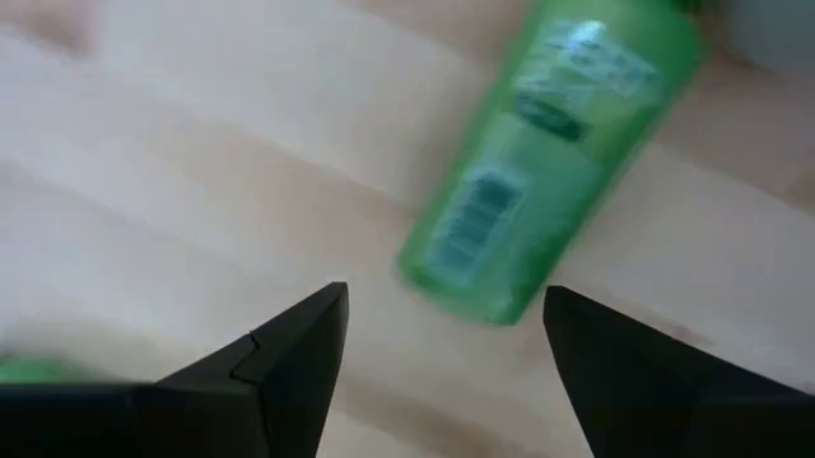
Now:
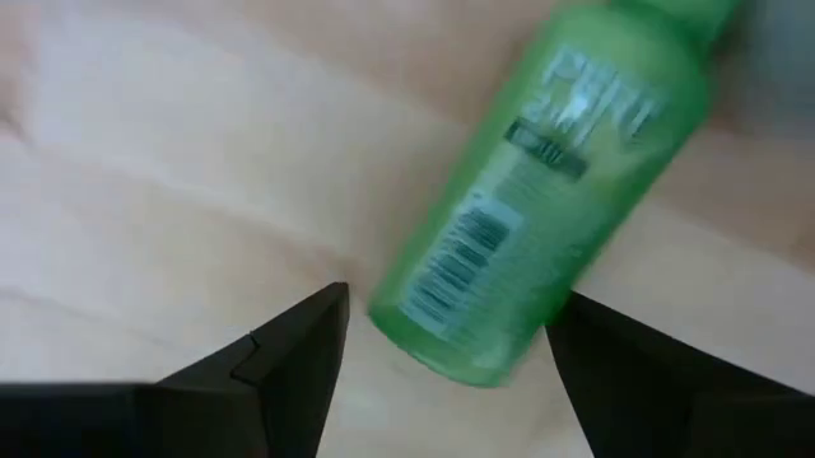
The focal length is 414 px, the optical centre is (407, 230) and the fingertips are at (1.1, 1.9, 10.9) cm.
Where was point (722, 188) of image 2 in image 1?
[725, 133]
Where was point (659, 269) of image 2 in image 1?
[663, 211]
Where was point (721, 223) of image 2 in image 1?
[724, 167]
